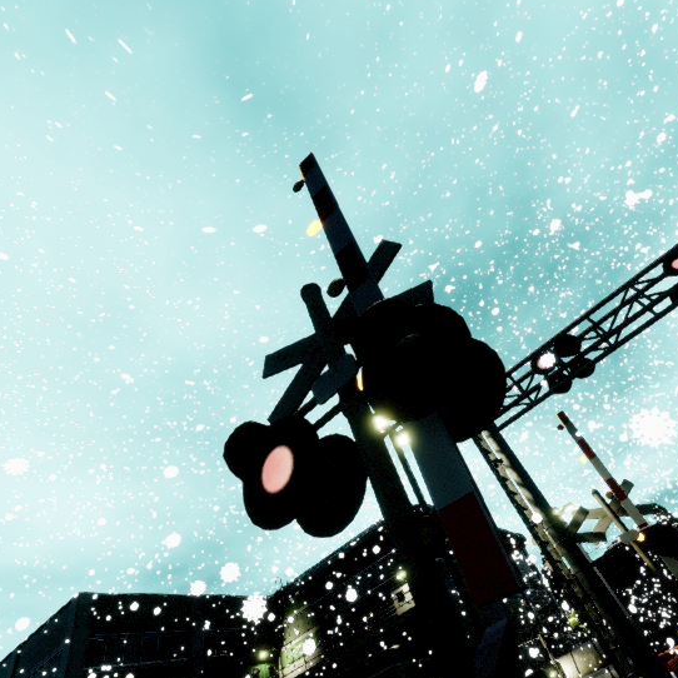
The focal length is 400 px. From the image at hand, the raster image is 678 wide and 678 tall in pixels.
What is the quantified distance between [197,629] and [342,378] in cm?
3568

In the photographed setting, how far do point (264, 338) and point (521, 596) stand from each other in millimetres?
42566

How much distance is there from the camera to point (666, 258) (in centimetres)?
1066

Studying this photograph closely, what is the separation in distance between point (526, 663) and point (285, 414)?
36.6 m

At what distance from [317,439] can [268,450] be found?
1.56 ft

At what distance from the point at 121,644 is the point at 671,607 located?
61.1m

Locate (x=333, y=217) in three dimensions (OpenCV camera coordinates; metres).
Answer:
(-0.05, -1.28, 4.25)

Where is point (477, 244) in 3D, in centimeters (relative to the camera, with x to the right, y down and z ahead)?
(302, -204, 861)

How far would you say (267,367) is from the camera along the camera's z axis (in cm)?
413

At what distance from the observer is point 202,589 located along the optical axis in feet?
16.9

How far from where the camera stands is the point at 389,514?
7.26ft

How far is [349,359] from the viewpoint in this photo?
289 cm

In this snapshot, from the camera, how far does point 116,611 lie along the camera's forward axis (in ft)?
88.7

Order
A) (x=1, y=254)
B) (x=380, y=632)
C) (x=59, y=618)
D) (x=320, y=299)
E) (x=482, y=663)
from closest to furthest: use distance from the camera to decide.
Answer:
1. (x=482, y=663)
2. (x=320, y=299)
3. (x=1, y=254)
4. (x=380, y=632)
5. (x=59, y=618)

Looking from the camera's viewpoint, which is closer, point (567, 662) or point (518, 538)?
point (567, 662)

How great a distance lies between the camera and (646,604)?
4912 cm

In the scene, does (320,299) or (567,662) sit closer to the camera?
(320,299)

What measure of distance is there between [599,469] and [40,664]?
3454 centimetres

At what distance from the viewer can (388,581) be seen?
96.7ft

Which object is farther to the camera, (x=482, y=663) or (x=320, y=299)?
(x=320, y=299)

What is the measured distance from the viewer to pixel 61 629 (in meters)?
25.9

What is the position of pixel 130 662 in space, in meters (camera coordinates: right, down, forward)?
(-13.25, 20.69, 25.76)

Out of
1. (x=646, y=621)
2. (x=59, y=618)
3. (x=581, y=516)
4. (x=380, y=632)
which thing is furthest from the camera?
(x=646, y=621)
